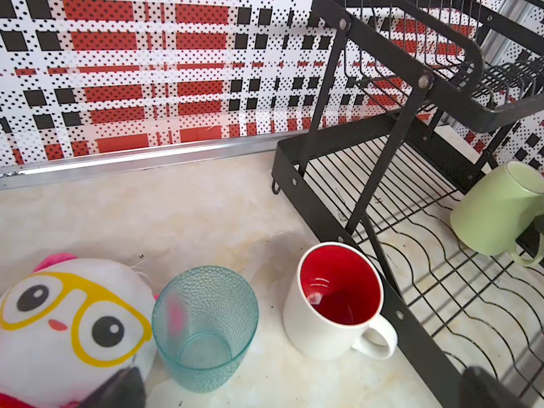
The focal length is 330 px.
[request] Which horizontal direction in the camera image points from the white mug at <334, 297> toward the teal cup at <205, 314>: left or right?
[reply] Left
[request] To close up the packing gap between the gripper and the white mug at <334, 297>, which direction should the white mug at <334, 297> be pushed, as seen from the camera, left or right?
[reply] Left
